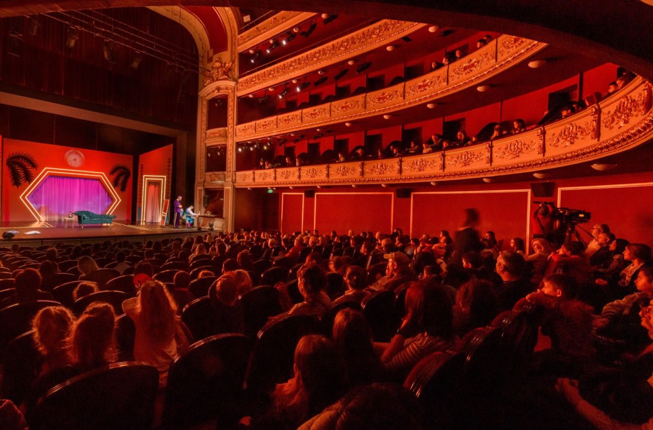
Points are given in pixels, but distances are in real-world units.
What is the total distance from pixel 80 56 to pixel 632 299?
20027 mm

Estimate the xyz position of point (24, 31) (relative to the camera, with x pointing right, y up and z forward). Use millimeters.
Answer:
(-11518, 6977, 14016)

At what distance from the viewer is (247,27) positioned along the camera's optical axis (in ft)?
62.6

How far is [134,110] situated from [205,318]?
18.1 metres

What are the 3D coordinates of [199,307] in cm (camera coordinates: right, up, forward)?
(-110, -80, 319)

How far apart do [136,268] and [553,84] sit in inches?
419

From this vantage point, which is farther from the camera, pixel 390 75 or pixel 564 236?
pixel 390 75

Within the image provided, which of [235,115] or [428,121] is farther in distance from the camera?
[235,115]

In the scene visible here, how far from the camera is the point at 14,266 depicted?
6395mm

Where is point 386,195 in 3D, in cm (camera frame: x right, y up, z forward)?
(245, 81, 1500)

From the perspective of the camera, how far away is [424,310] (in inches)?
85.7

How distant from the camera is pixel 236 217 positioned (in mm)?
19562

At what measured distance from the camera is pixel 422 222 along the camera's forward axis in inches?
536

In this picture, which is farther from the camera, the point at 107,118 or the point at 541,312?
the point at 107,118

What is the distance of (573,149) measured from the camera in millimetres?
6805

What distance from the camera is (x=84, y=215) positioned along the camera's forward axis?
1870 cm

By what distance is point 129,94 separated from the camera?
17.8 m

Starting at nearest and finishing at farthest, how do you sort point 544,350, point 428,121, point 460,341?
point 460,341 < point 544,350 < point 428,121

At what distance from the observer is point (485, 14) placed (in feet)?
7.35

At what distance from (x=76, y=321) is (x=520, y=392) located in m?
2.96

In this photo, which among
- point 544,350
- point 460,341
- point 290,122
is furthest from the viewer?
point 290,122

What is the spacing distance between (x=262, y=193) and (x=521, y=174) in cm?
1444

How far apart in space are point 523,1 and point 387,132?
13.6 meters
